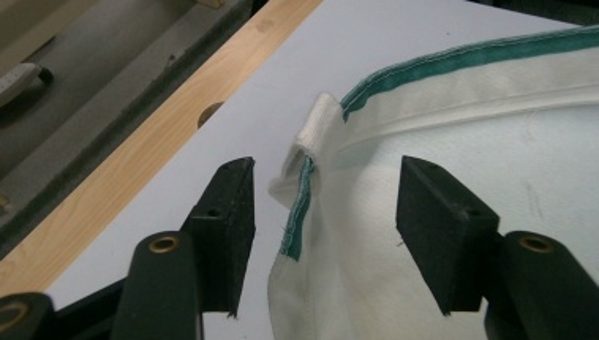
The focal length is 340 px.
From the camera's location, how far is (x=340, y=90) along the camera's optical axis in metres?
0.345

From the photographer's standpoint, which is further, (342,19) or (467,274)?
(342,19)

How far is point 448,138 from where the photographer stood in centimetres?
16.6

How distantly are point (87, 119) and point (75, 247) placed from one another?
47.06 inches

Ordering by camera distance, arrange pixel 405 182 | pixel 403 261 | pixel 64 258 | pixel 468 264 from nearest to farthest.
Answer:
pixel 468 264
pixel 405 182
pixel 403 261
pixel 64 258

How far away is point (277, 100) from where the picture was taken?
0.357 metres

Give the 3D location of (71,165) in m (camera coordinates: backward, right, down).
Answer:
(-1.241, -0.843, -0.018)

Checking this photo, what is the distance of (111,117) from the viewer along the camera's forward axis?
1.310 metres

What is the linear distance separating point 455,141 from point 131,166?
34.2 centimetres

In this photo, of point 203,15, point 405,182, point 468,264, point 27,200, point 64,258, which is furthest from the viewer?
point 203,15

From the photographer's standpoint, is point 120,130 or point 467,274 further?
point 120,130

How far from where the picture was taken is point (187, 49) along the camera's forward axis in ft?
4.619

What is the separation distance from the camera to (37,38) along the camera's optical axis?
1.062m

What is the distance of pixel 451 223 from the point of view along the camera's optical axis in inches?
2.94

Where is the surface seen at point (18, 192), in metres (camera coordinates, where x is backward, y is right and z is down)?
(-1.227, -1.035, 0.081)

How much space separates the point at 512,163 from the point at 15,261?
45.3cm

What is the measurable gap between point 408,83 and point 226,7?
5.096 ft

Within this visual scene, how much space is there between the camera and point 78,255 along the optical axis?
33.9cm

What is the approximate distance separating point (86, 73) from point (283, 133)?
1.527 metres

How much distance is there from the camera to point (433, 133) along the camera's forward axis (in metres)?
0.164

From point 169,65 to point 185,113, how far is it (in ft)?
3.665

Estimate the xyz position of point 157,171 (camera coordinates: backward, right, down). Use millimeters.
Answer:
(-372, -156, 2)

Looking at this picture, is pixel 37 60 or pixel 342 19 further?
pixel 37 60
